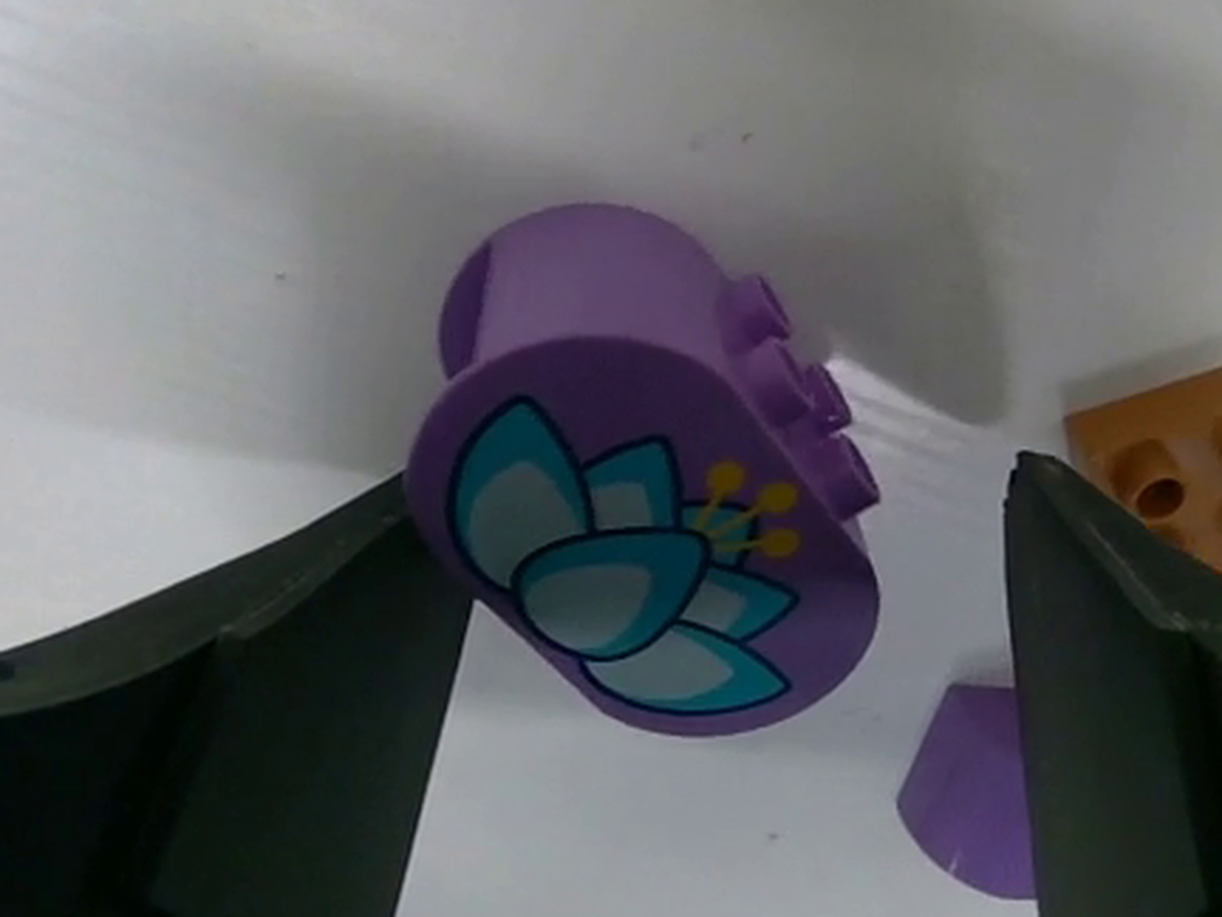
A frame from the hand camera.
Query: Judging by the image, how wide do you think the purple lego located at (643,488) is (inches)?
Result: I'd put it at 1.7 inches.
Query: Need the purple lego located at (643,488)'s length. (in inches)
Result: Somewhere around 2.6 inches.
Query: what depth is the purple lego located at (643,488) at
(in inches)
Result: Somewhere near 4.5 inches.
